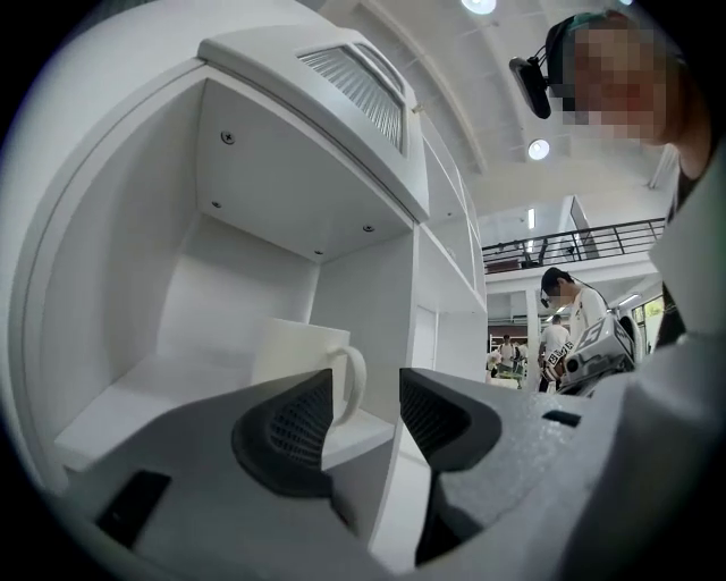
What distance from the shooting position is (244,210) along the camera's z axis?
0.660 ft

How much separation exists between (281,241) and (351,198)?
0.17 meters

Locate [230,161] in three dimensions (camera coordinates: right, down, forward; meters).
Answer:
(-0.135, -0.128, 0.121)

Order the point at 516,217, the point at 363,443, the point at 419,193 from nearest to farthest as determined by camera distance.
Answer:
1. the point at 363,443
2. the point at 419,193
3. the point at 516,217

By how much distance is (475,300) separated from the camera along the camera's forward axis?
1.701 ft

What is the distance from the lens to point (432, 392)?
61 millimetres

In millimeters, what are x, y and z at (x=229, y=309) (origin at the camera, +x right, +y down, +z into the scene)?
(-227, 34, 242)

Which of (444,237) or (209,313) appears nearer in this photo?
(209,313)

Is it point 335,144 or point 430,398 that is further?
point 335,144

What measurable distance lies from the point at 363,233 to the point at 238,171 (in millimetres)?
170

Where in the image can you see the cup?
[297,351]

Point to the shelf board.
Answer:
(125, 397)

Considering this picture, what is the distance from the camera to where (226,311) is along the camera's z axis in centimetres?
23.8

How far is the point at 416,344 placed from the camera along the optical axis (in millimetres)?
659

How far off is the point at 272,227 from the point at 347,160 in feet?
0.55

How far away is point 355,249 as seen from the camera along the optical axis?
0.911 feet

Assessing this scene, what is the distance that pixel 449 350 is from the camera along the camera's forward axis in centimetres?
74.8

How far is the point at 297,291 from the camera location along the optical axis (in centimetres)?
33.4

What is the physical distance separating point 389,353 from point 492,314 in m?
4.76
